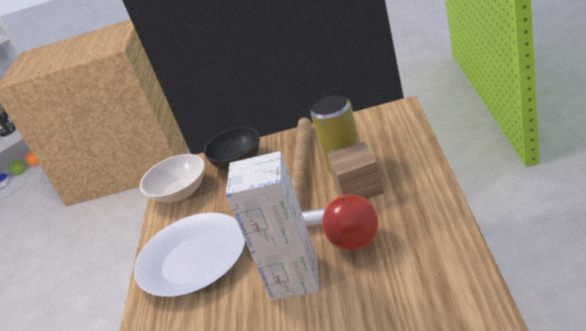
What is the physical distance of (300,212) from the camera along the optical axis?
840 mm

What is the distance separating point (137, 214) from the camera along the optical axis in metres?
2.293

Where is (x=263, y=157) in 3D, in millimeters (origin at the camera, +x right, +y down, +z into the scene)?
(-37, -11, 795)

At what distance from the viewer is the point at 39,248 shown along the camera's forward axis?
2288mm

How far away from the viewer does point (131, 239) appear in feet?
7.134

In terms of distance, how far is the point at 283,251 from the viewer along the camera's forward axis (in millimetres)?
805

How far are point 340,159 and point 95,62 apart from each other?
1.431 meters

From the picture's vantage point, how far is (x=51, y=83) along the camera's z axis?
2.174 m

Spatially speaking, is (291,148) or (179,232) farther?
(291,148)

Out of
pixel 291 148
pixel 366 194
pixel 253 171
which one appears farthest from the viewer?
pixel 291 148

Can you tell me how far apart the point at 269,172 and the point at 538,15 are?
2.312m

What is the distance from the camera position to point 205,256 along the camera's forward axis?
968 millimetres

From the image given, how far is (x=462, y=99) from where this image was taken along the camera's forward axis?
2.327 metres

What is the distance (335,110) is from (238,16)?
514 millimetres

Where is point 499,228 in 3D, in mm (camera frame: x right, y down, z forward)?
(579, 176, 1743)

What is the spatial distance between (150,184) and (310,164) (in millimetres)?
302
